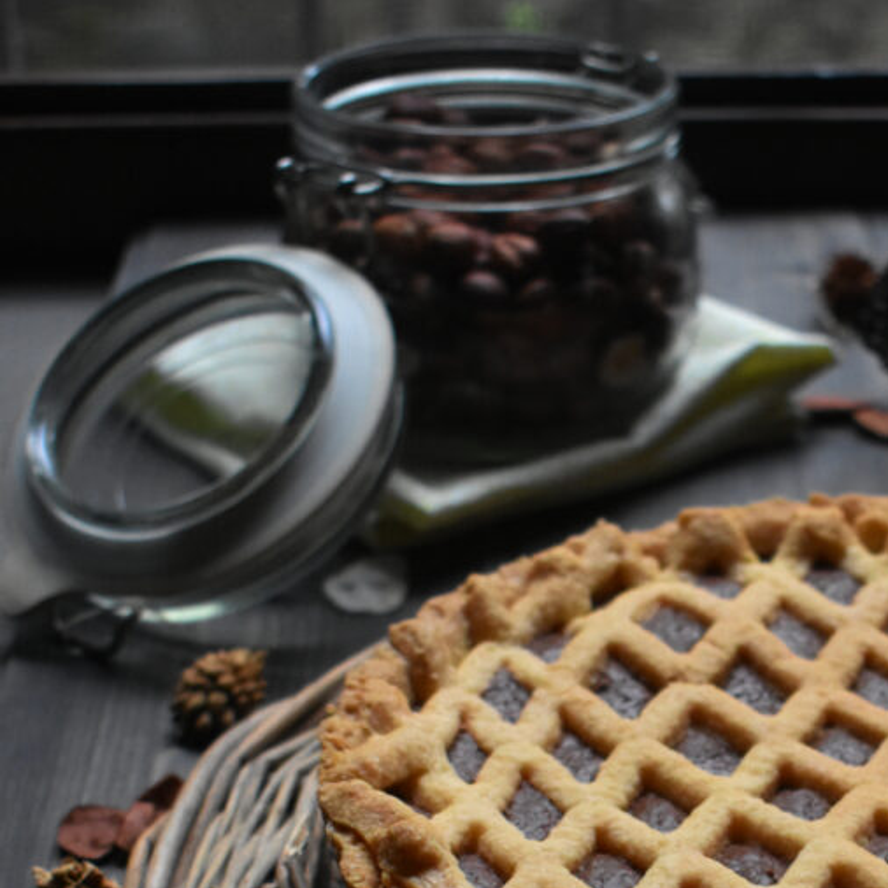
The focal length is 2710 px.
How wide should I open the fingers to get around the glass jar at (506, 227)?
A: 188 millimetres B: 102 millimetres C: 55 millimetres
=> B
